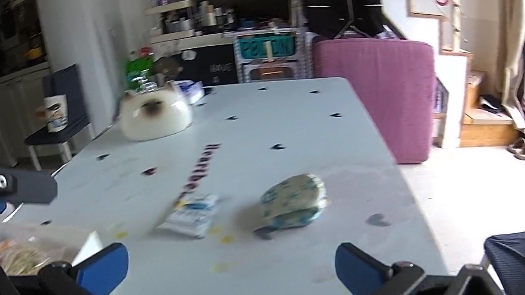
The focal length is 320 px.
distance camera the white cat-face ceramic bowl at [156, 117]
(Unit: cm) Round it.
72 cm
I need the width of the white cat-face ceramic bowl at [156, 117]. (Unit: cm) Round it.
11 cm
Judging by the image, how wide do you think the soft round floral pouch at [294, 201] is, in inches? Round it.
3 in
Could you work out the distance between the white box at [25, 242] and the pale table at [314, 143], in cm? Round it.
54 cm
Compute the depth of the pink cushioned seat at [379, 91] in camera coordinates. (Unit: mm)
1690 mm
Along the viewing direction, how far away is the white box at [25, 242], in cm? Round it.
37 cm
